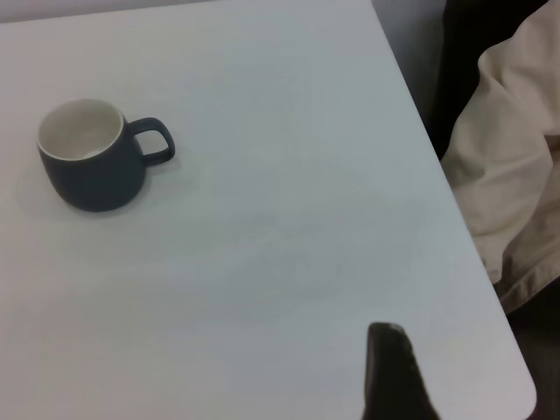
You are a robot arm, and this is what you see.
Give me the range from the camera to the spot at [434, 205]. 554 mm
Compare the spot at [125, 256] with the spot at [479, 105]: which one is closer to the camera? The spot at [125, 256]
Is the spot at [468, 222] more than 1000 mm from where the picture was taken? No
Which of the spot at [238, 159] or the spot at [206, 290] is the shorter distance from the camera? The spot at [206, 290]
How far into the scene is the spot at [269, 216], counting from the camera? 546 mm
